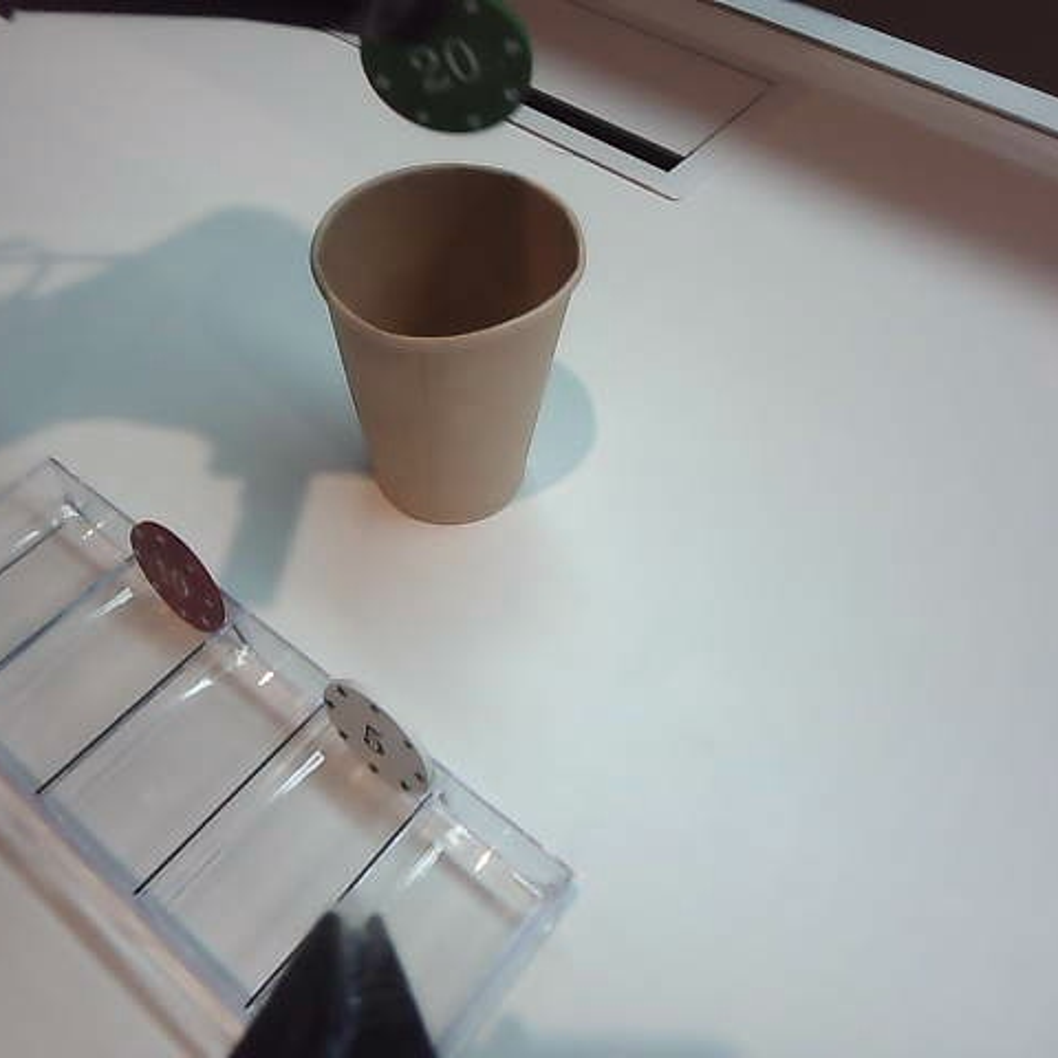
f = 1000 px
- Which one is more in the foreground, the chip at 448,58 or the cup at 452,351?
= chip
